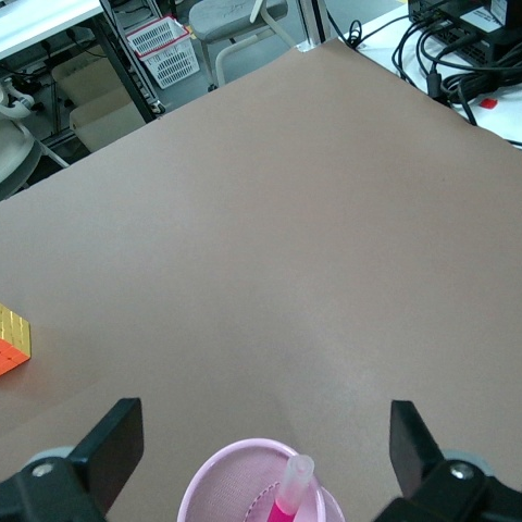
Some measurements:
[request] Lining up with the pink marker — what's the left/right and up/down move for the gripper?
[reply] 1.3 centimetres right; 6.1 centimetres down.
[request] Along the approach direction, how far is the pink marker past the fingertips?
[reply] ~6.8 centimetres.
